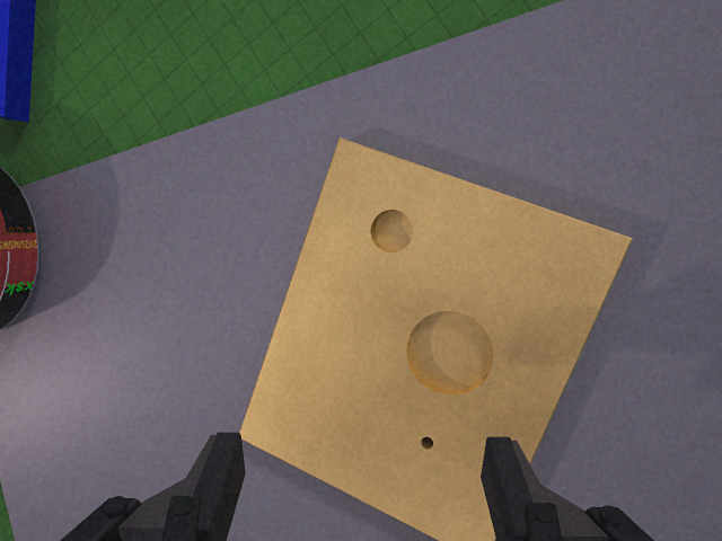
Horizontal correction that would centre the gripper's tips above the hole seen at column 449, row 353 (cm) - 2.8 cm
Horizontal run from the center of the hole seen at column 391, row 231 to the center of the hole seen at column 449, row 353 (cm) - 4.7 cm
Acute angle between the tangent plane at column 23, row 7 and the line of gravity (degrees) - 0 deg
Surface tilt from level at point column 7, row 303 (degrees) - 90 deg
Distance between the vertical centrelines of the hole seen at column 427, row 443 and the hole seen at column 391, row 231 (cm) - 7.6 cm
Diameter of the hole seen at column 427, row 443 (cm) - 0.4 cm
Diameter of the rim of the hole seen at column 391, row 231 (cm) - 1.5 cm
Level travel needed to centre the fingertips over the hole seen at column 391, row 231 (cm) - 6.2 cm
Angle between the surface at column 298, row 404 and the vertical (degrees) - 90 deg
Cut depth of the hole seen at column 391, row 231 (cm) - 0.7 cm
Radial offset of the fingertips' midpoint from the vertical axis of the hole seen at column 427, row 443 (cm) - 1.8 cm
